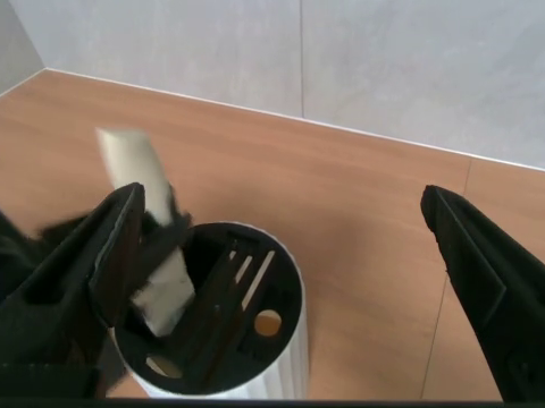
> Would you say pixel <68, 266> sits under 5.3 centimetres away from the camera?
nope
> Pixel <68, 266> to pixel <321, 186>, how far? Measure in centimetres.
About 53.9 centimetres, straight-line.
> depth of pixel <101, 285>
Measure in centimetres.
Roughly 8.1 centimetres from the viewpoint.
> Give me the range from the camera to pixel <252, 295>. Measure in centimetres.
It's about 27.7 centimetres away.
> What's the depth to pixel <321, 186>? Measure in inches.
It's 23.7 inches away.
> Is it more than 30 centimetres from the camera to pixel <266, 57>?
yep
